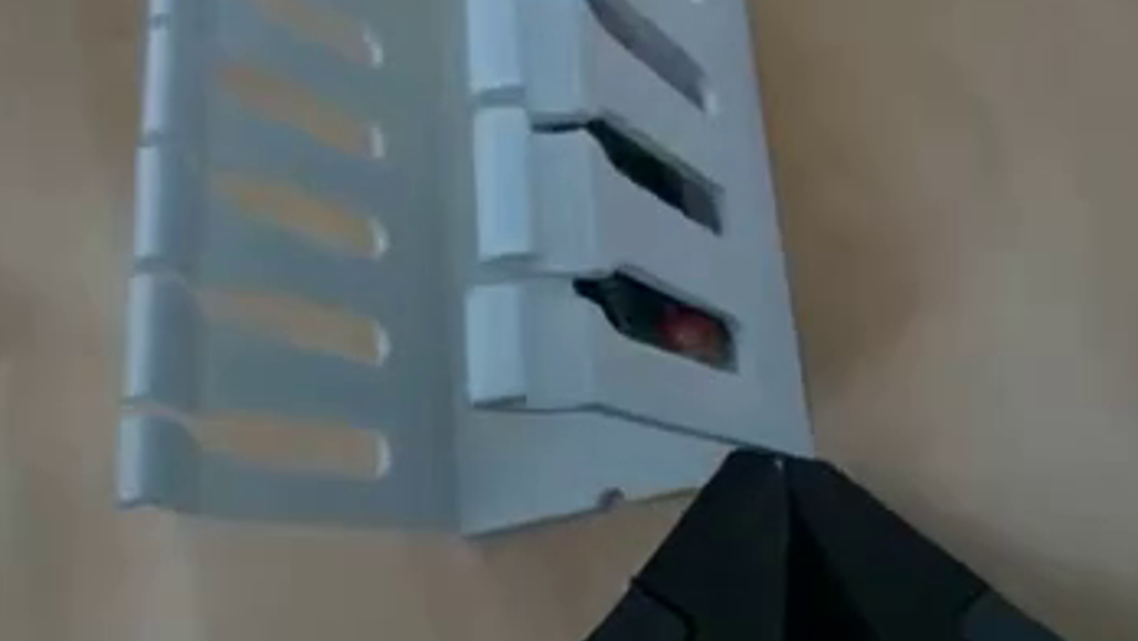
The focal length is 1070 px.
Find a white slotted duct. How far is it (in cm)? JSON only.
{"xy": [413, 67], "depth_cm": 15.3}
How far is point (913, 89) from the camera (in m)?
0.119
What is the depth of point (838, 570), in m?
0.078
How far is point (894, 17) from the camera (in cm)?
12.2
